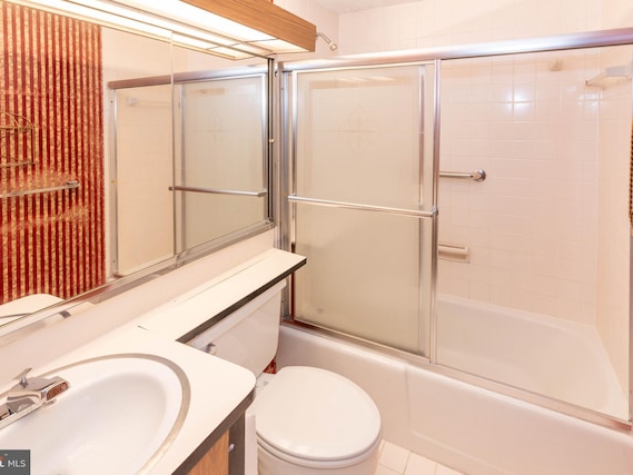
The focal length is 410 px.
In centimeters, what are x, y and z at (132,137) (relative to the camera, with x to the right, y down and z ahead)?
(-58, -32, 129)

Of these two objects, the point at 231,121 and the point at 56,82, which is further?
the point at 231,121

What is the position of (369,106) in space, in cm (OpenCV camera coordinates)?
(24, -59, 184)

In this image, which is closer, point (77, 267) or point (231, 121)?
point (77, 267)

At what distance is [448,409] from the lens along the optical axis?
1746mm

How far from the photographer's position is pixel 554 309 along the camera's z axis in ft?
7.94

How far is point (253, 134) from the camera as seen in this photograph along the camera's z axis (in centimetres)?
194

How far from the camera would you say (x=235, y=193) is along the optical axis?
1.86m

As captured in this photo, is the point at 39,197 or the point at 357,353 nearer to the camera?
the point at 39,197

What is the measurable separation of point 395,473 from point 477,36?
2380 millimetres

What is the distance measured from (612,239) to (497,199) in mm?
726

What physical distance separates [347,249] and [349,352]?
1.61 ft

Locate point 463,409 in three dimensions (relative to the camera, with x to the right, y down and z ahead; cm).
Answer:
(61, 72, 172)

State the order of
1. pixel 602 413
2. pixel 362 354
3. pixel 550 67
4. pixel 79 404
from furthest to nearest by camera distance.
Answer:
pixel 550 67 > pixel 362 354 > pixel 602 413 > pixel 79 404

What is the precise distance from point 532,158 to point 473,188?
364 millimetres

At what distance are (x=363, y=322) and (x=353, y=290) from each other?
160 millimetres

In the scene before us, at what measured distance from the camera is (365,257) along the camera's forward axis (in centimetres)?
199

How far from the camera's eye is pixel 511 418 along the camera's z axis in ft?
5.32

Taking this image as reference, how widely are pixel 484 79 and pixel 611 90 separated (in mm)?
681

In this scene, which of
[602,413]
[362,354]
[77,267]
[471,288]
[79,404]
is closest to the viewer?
[79,404]

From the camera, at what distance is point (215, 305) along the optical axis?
1365 mm

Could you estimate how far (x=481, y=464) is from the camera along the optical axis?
1.70 metres

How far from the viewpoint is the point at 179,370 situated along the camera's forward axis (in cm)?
98
